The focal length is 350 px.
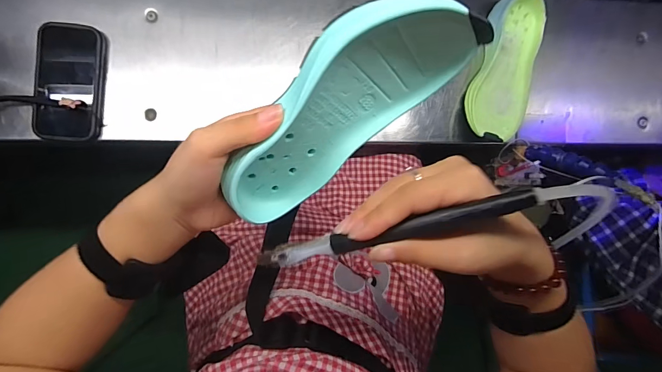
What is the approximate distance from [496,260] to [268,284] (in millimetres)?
250

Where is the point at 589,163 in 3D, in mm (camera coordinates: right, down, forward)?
(330, -29, 448)

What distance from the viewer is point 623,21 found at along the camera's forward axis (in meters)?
0.588

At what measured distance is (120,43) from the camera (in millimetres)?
491

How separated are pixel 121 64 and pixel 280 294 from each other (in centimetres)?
38.9

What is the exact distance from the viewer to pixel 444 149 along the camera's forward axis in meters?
0.668

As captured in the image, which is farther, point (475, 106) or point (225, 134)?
point (475, 106)

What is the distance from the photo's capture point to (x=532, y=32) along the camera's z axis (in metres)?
0.530

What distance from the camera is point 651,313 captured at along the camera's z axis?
0.639 meters

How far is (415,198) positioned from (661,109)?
66.7 centimetres

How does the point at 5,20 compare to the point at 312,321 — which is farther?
the point at 5,20

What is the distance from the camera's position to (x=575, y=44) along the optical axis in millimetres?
563

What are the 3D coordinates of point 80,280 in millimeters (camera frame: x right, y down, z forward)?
(-175, 66, 244)

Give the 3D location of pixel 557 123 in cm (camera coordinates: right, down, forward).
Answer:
(36.6, -10.1, 56.7)

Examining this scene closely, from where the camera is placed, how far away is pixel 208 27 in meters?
0.501

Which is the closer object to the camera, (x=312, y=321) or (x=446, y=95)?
(x=312, y=321)

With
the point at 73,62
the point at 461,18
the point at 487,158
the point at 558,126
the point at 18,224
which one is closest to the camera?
the point at 461,18

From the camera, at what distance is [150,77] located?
493mm

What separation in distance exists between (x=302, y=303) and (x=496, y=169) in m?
0.427

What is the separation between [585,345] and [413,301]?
0.666 feet

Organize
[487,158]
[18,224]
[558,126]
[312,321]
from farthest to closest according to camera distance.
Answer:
1. [18,224]
2. [487,158]
3. [558,126]
4. [312,321]

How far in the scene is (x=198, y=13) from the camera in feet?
1.635

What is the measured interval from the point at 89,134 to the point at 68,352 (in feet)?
1.081
